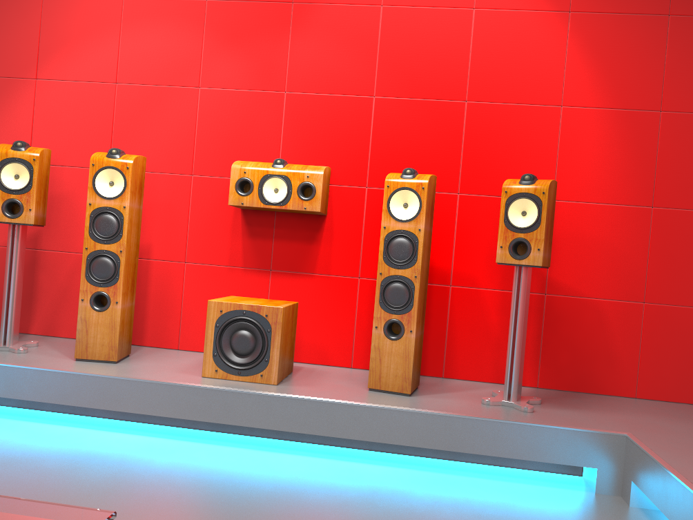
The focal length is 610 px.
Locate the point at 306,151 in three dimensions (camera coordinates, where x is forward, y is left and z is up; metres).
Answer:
(3.41, 0.22, 0.60)

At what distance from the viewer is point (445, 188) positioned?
3313mm

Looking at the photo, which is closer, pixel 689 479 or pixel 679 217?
pixel 689 479

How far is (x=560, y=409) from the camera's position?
278cm

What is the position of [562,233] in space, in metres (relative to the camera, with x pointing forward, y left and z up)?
(3.24, -1.15, 0.14)

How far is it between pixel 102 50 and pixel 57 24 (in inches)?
12.7

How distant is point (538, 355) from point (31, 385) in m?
2.49

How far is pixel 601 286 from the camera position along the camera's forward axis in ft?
10.5

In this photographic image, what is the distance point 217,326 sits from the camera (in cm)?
283

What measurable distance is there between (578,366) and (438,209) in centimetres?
111

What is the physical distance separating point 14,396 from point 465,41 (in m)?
2.85

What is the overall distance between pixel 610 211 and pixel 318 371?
1746 mm

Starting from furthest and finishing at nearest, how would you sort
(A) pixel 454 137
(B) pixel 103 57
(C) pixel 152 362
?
1. (B) pixel 103 57
2. (A) pixel 454 137
3. (C) pixel 152 362

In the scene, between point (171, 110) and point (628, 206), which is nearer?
point (628, 206)

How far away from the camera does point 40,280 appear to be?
11.8ft

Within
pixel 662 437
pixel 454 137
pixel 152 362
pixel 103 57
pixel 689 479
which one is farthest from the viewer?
pixel 103 57

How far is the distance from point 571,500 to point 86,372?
211cm

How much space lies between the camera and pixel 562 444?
8.12 ft

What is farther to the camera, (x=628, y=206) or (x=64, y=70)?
(x=64, y=70)

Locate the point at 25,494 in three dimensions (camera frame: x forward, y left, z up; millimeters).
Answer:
(2011, 1055, -770)

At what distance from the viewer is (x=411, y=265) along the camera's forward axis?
9.19 feet

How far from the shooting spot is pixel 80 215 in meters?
3.57

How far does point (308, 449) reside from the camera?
8.91 ft
